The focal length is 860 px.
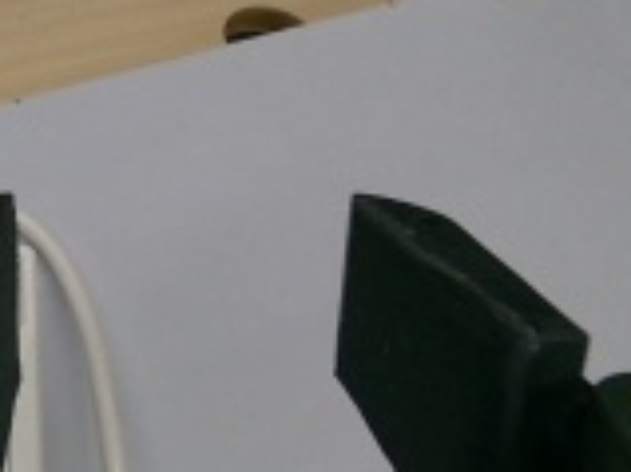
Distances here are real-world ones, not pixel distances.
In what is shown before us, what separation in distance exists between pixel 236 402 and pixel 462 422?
0.720ft

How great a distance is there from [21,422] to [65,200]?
10.5 centimetres

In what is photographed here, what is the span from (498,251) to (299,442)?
12.9 centimetres

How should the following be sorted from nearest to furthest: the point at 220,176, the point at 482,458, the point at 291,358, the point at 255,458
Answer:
the point at 482,458 < the point at 255,458 < the point at 291,358 < the point at 220,176

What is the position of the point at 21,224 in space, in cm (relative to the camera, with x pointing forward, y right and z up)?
(30.4, -10.7, 0.5)

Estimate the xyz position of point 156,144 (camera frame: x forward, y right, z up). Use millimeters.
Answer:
(352, -65, 38)

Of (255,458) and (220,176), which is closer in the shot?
(255,458)

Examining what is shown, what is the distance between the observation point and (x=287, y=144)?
14.78 inches

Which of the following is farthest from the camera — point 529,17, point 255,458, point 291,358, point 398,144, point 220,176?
point 529,17

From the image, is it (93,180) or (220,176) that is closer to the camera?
(93,180)

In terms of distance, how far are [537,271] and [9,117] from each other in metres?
0.225

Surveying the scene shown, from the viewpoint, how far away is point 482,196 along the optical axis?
0.395 meters

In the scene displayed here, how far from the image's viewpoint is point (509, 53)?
18.05 inches

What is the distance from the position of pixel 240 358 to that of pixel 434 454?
22.1cm

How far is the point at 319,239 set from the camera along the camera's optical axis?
0.352 m

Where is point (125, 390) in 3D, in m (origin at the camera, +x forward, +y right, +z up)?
(0.287, -0.064, -0.053)

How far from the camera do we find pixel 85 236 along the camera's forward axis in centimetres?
31.6

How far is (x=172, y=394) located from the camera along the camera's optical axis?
293mm

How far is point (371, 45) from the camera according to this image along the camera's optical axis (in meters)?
0.428

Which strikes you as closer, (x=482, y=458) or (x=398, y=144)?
(x=482, y=458)

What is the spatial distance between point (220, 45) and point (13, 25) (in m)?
0.101

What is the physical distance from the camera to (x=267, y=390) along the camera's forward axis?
306mm

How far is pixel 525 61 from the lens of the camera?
45.8 centimetres
